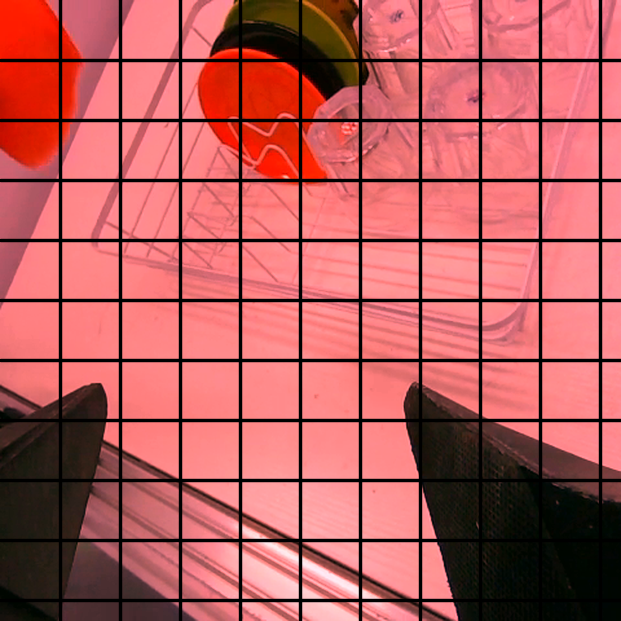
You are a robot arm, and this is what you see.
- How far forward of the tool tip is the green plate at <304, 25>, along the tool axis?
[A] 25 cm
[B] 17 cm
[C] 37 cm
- [C] 37 cm
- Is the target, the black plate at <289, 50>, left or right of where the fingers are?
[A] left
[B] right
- [B] right
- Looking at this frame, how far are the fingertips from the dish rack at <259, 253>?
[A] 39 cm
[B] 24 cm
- [A] 39 cm
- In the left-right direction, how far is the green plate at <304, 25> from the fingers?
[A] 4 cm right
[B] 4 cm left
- [A] 4 cm right
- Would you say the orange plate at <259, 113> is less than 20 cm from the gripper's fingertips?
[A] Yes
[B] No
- [B] No
